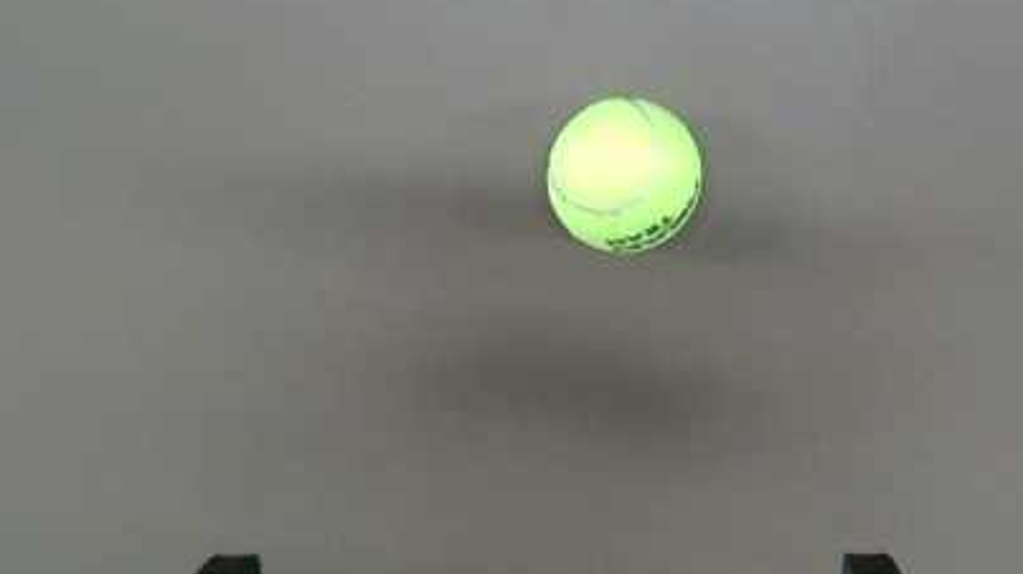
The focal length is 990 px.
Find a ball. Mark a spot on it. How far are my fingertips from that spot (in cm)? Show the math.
Where the fingertips would meet: pixel (555, 571), depth ≈ 16.4 cm
Ball: pixel (623, 179), depth ≈ 40.2 cm
Forward = object depth - fingertip depth = 40.2 - 16.4 = 23.8 cm
Right of the fingertips ≈ 1.3 cm
Down from the fingertips ≈ -7.0 cm
Distance = sqrt(forward^2 + right^2 + down^2) = sqrt(23.8^2 + 1.3^2 + (-7.0)^2) = 24.8 cm
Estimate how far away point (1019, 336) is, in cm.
46.5
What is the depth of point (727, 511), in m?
0.484
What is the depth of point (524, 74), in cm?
44.6
